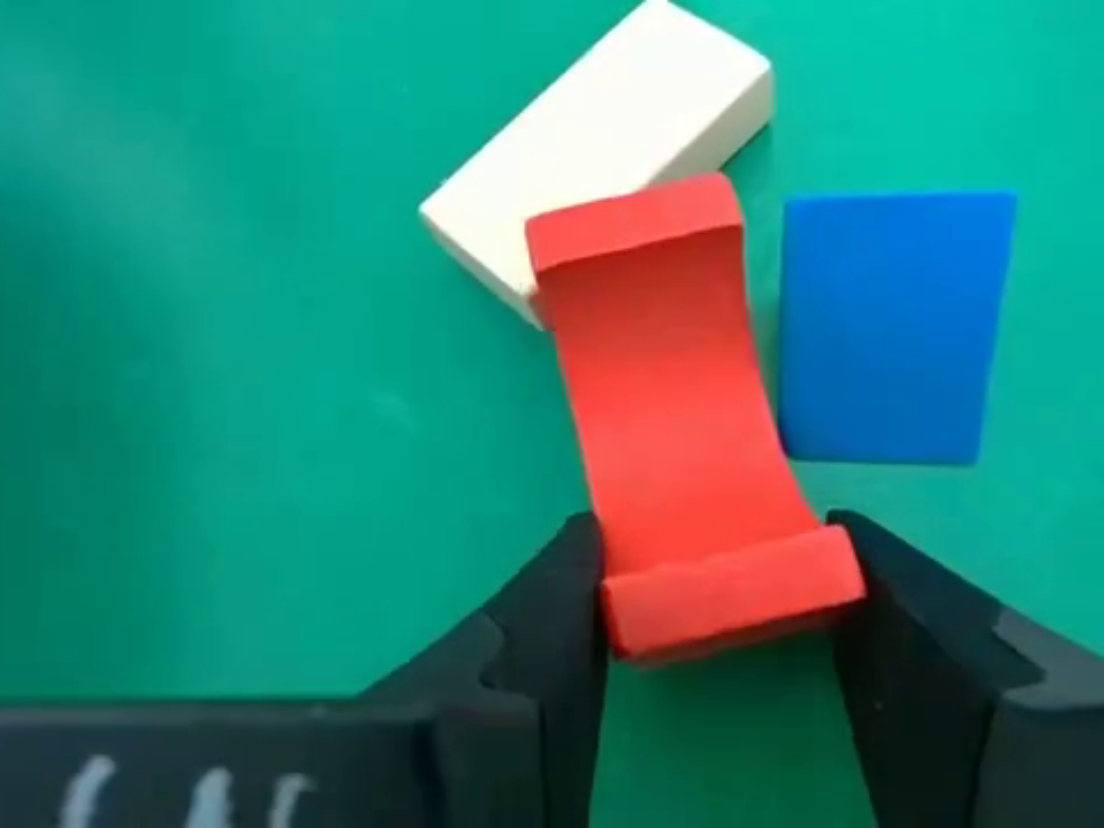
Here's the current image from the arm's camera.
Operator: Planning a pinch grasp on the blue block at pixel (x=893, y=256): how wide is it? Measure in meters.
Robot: roughly 0.031 m
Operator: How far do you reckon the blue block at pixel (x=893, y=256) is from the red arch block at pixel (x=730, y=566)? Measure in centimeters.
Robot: roughly 5.3 cm
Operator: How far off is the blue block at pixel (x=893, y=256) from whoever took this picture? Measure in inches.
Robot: roughly 4.3 in
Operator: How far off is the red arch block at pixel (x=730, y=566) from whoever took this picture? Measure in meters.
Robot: roughly 0.088 m
